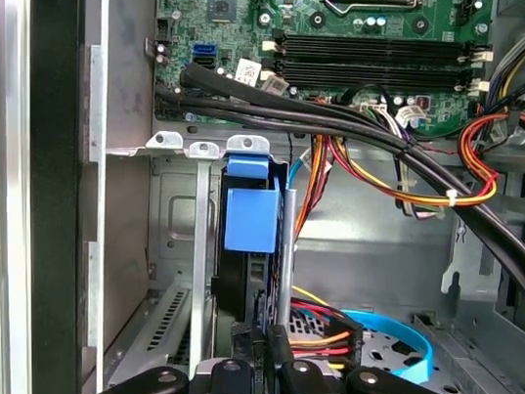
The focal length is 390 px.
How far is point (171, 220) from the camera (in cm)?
32.2
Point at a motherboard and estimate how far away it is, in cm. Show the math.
Pixel: (321, 20)
Endpoints: (154, 41), (488, 41)
Span in the image = 488 − 154 = 334 px
Actual span ≈ 24.6 cm
Distance = focal length × actual span / span in the image = 390 × 24.6 / 334 = 28.7 cm
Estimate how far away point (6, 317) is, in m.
0.342
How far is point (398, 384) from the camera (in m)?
0.101
